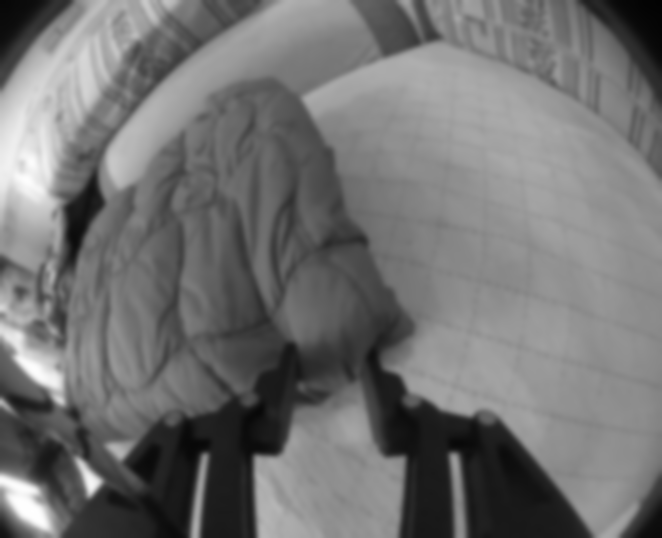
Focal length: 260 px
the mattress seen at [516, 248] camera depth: 5.4 in.
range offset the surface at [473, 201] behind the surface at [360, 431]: 0.9 in.
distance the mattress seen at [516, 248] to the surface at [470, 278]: 1.7 in.
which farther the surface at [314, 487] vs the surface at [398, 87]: The surface at [398, 87].
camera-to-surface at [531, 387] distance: 4.1 in.
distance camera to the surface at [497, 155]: 6.5 in.
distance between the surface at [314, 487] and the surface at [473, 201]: 9.3 in.
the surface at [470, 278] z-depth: 5.7 in.
